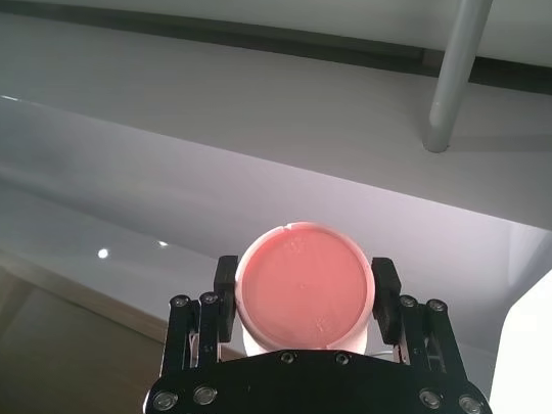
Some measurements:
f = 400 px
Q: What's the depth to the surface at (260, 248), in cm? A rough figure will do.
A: 16 cm.
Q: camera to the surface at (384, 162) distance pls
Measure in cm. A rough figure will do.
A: 77 cm.
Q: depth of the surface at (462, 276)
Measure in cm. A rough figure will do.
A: 83 cm.
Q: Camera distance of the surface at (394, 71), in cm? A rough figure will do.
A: 96 cm.
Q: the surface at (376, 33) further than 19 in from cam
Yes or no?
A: Yes.
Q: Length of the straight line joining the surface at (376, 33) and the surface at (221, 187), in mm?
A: 493 mm.
